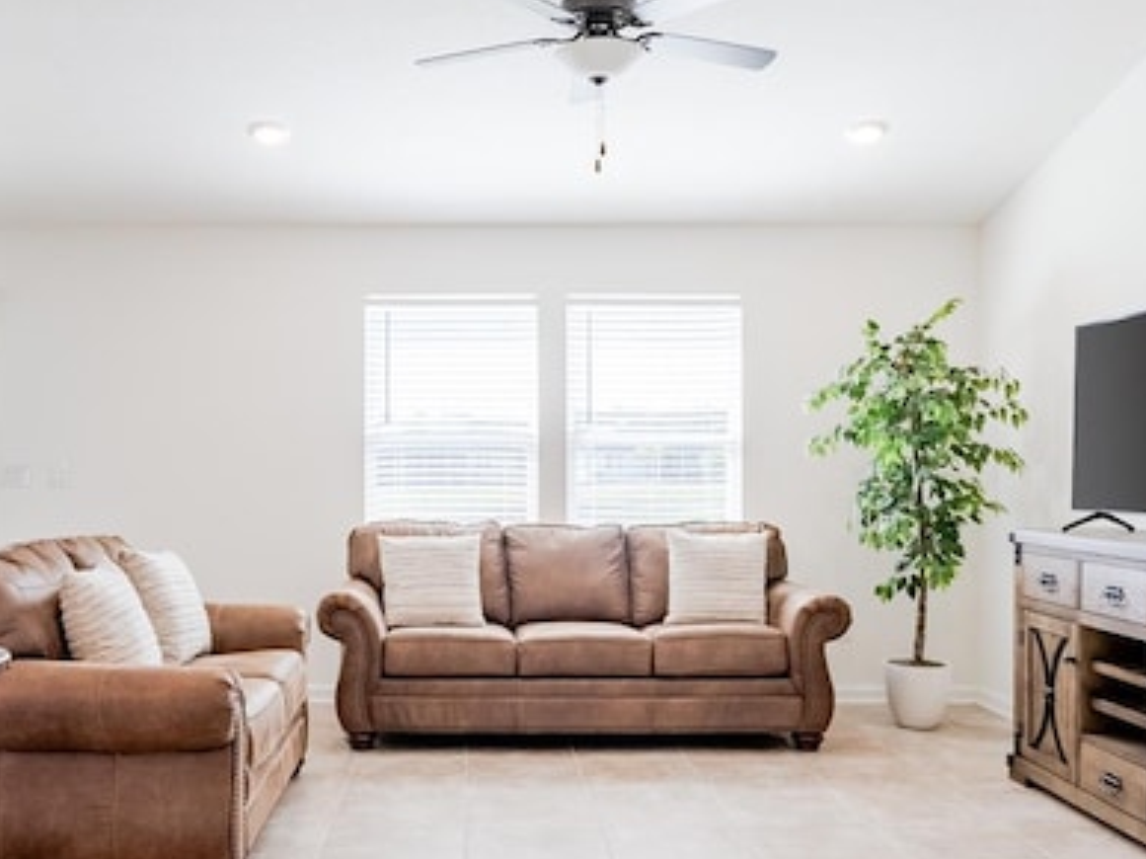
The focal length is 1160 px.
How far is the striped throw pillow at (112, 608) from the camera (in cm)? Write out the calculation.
Opposite edges: (61, 623), (152, 623)
True span ≈ 27.2 cm
Apparent span = 152 - 61 = 91 px
Depth = focal length · true span / apparent span = 1160 · 27.2 / 91 = 346.7 cm
